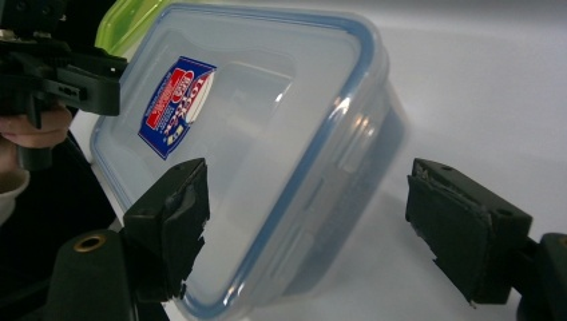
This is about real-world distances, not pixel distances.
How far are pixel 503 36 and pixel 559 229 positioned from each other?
3.55 inches

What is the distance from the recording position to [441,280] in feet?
0.399

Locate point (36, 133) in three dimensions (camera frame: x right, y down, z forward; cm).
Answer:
(-20.6, -2.3, 24.1)

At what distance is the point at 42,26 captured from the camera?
232mm

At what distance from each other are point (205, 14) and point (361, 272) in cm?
17.3

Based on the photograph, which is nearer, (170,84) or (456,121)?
(456,121)

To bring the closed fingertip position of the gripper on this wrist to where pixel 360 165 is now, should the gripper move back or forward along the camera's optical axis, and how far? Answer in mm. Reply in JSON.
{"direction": "forward", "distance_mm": 46}

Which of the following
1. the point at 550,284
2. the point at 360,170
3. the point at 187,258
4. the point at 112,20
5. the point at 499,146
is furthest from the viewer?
the point at 112,20

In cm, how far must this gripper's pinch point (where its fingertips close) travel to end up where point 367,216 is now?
5.4

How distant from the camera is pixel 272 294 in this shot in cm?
16.3

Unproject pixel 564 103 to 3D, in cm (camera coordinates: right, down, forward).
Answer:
(11.4, -2.3, 11.7)

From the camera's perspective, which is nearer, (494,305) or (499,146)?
(494,305)

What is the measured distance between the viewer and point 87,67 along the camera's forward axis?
9.38 inches

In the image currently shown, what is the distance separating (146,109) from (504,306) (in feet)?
0.651

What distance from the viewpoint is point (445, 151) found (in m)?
0.137

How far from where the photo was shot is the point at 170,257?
0.067 metres

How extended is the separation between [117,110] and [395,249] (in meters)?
0.188

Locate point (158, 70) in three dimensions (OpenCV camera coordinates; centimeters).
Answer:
(-8.2, -5.9, 19.0)

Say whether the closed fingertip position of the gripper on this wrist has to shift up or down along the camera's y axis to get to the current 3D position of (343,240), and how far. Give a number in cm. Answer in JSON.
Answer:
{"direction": "down", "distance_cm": 3.5}

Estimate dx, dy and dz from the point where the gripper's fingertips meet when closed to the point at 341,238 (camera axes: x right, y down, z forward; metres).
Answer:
(0.022, 0.035, 0.040)

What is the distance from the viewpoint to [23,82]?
186 millimetres

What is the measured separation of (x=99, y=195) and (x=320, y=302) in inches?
57.11

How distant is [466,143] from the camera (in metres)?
0.133

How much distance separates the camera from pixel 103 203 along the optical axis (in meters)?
1.347

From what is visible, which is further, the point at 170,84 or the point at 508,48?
the point at 170,84

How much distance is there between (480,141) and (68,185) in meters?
1.462

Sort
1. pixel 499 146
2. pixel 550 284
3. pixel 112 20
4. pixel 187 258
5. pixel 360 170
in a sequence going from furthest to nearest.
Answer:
1. pixel 112 20
2. pixel 360 170
3. pixel 499 146
4. pixel 187 258
5. pixel 550 284
